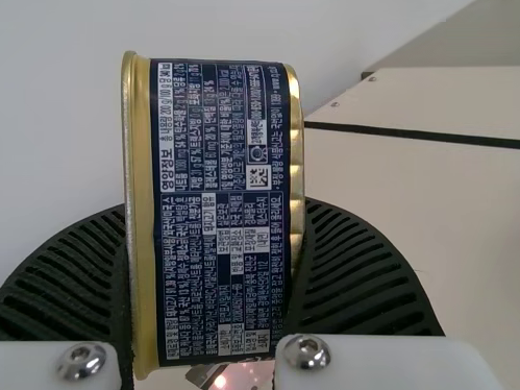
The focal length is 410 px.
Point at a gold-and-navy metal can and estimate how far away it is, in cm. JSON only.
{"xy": [215, 127], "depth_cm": 10.2}
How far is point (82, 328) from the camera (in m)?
0.079
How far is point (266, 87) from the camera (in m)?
0.104
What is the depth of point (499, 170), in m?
0.424
